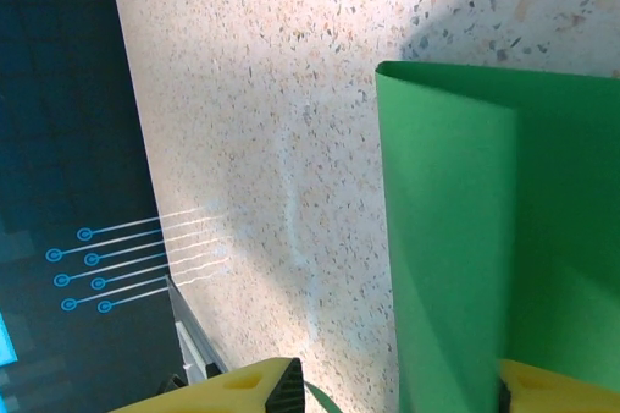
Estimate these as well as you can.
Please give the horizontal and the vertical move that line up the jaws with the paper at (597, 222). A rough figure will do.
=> right: 0.04 m / up: 0.02 m
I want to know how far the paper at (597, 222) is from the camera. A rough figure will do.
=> approximately 0.10 m
